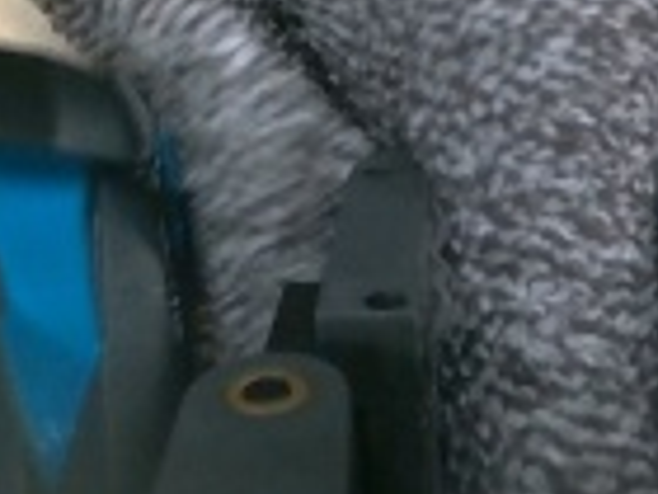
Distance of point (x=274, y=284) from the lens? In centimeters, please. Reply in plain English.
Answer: Looking through the camera, point (x=274, y=284) is about 8.9 centimetres away.
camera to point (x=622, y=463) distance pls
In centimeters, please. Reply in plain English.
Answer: The depth of point (x=622, y=463) is 7.4 centimetres.
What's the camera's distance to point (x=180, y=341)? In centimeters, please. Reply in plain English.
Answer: In camera coordinates, point (x=180, y=341) has a depth of 8.8 centimetres.
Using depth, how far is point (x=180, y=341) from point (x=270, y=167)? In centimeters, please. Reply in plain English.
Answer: Measured point to point, point (x=180, y=341) and point (x=270, y=167) are 1.7 centimetres apart.
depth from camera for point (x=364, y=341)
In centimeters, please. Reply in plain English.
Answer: Along the camera's viewing axis, point (x=364, y=341) is 6.8 centimetres out.
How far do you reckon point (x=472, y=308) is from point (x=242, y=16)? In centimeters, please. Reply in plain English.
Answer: The real-world distance between point (x=472, y=308) and point (x=242, y=16) is approximately 3.5 centimetres.
